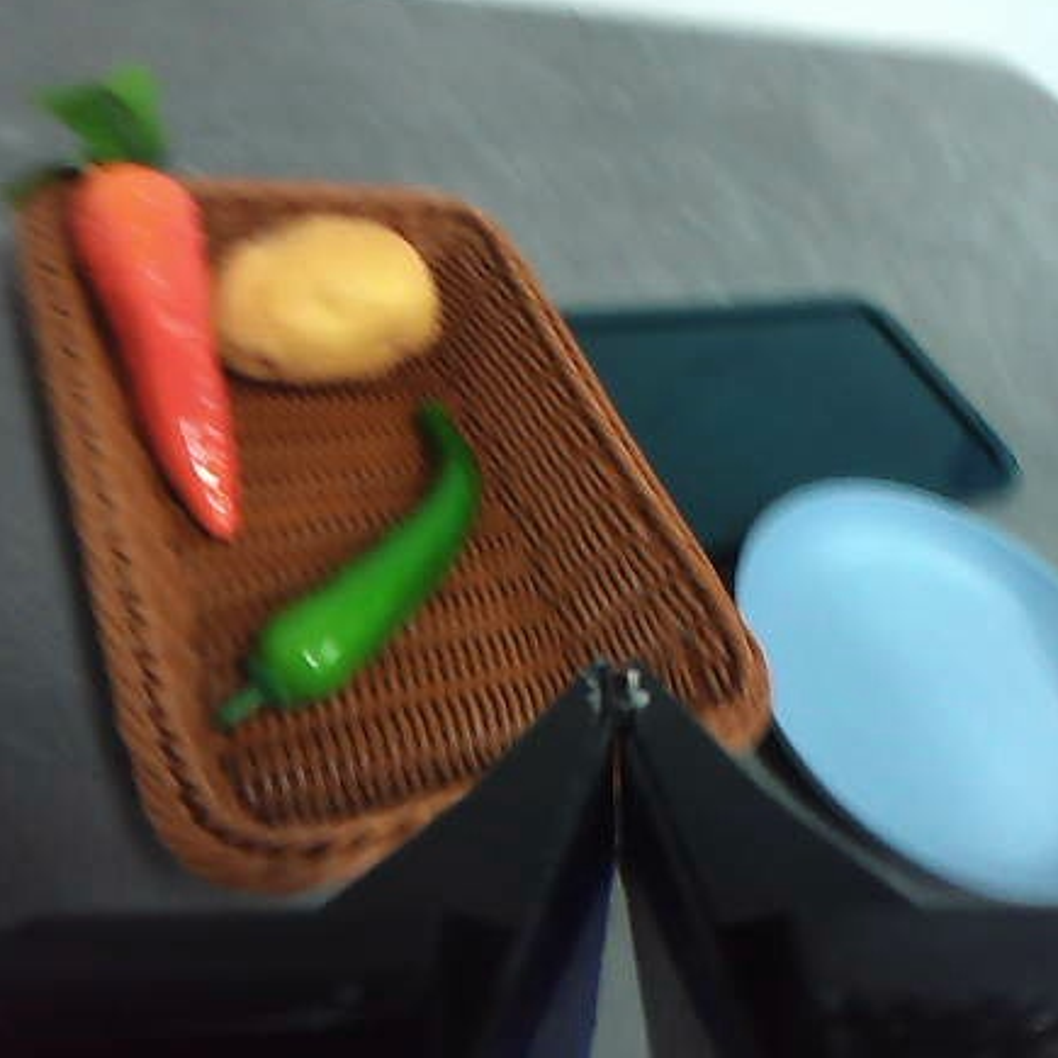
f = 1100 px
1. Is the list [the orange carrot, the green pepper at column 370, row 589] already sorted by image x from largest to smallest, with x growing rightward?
no
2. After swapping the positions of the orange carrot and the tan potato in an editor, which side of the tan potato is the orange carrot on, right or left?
right
